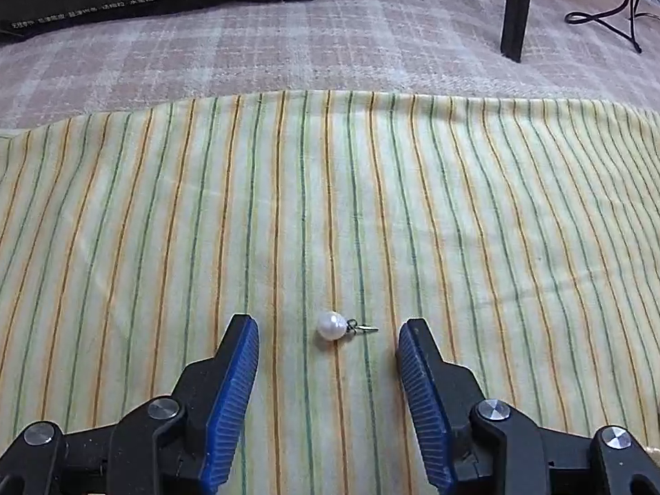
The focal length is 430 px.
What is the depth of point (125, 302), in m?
0.121
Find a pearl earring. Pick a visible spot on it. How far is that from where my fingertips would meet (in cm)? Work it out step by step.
Where the fingertips would meet: at (324, 331), depth ≈ 13.1 cm
Pearl earring: at (333, 325), depth ≈ 12.3 cm
Forward = object depth - fingertip depth = 12.3 - 13.1 = -0.8 cm
Right of the fingertips ≈ 0.3 cm
Down from the fingertips ≈ -0.4 cm
Total distance = sqrt(forward^2 + right^2 + down^2) = sqrt((-0.8)^2 + 0.3^2 + (-0.4)^2) = 0.9 cm
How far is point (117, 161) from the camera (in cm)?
15.1
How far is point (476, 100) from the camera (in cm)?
18.8
